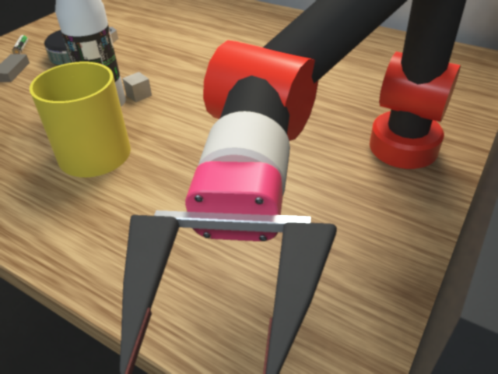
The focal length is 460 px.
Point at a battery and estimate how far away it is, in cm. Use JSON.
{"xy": [20, 44], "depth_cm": 80.1}
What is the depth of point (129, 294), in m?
0.226
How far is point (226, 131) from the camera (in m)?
0.282
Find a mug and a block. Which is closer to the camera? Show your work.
Mug: at (84, 121), depth ~ 50.6 cm
Block: at (137, 86), depth ~ 66.5 cm
Comparison: 50.6 < 66.5
Closer to the camera: mug
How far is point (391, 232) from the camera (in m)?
0.480
